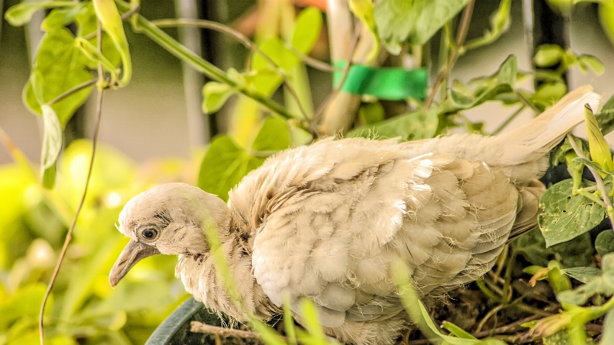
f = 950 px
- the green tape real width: 0.017 m.
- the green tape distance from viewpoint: 0.523 m.
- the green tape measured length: 0.052 m.
